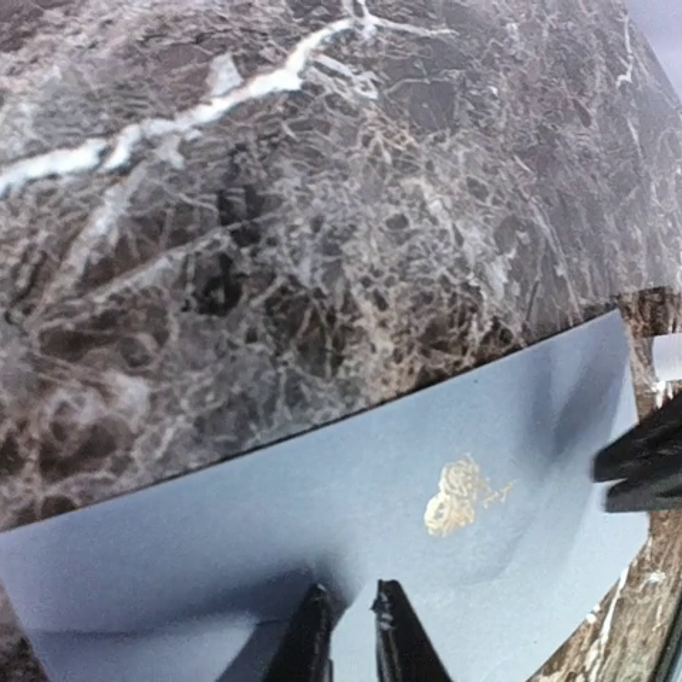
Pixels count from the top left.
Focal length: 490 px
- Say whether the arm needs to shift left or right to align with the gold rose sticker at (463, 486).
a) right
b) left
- a) right
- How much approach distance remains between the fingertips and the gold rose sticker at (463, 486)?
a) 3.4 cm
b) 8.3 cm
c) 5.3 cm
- a) 3.4 cm
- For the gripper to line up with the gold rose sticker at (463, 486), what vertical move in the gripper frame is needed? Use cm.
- 0.3 cm up
